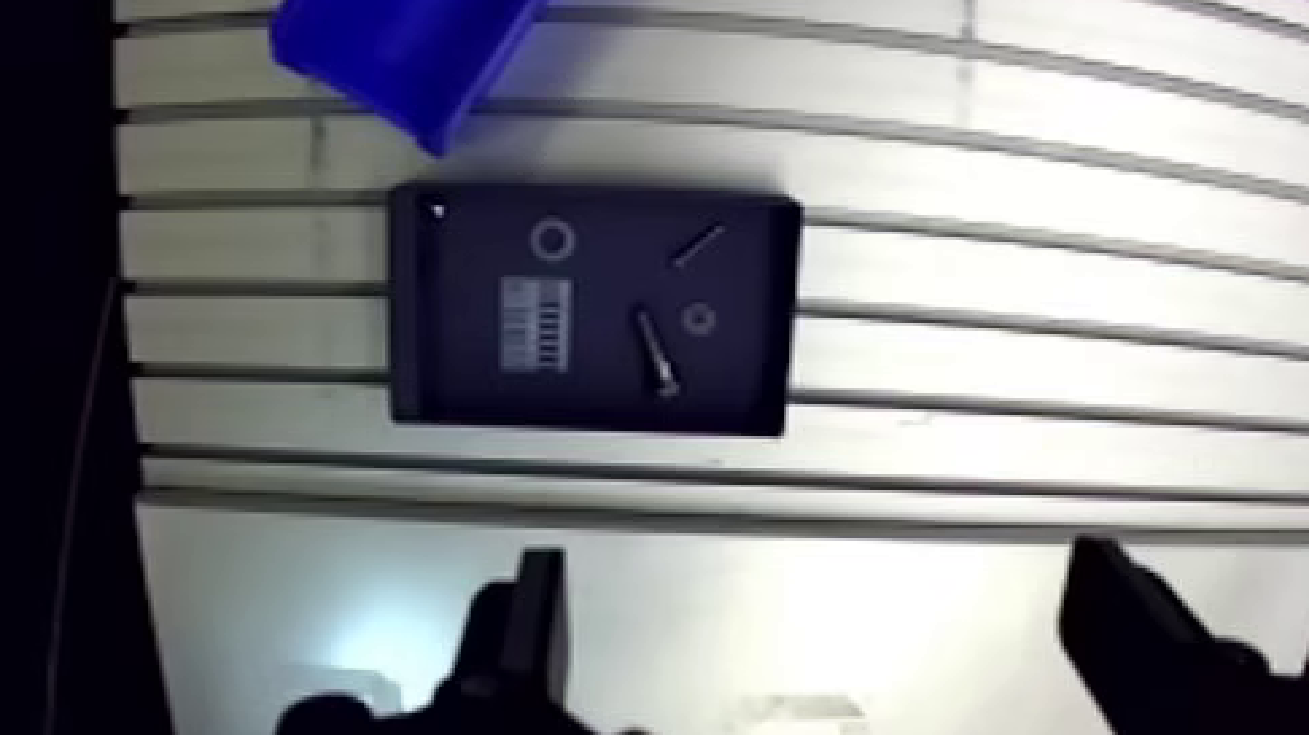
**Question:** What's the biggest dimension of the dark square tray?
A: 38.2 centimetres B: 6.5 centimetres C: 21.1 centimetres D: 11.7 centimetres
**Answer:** C

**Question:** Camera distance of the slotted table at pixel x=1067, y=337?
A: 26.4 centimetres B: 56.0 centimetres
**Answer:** B

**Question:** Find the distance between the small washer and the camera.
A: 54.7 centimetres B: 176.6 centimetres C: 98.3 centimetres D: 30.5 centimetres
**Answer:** A

